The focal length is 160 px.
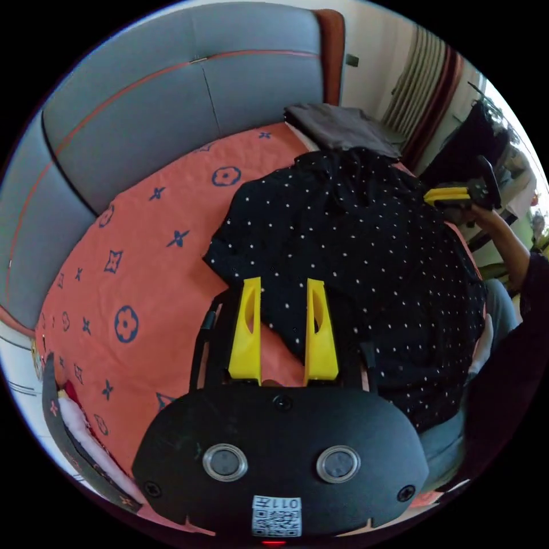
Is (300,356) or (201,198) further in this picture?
(201,198)

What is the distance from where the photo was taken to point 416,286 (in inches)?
10.70

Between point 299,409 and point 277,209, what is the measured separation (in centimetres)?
32.4

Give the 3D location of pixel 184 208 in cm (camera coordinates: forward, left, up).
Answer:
(33.1, 22.9, 17.1)

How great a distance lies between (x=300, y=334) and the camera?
254 millimetres

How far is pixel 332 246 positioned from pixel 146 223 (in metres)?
0.45

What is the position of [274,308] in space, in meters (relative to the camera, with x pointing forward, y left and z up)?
(0.266, 0.006, -0.051)

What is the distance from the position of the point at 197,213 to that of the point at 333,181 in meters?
0.33

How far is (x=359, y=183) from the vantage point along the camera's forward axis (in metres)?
0.35

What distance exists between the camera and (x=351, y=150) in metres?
0.33

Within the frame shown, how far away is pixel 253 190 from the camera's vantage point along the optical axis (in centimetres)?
29.1

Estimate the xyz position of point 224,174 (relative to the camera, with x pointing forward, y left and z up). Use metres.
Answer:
(0.374, 0.148, 0.287)

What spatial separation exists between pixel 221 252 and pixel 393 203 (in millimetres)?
440

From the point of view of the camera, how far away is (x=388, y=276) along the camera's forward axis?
0.28 m

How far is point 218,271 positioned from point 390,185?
1.633ft

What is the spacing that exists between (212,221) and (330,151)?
1.178 feet

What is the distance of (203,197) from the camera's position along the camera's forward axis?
0.34 metres

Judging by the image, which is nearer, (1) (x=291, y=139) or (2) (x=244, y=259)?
(2) (x=244, y=259)

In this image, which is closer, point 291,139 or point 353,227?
point 353,227

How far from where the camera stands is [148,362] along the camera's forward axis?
222mm

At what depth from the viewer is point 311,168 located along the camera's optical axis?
1.068ft
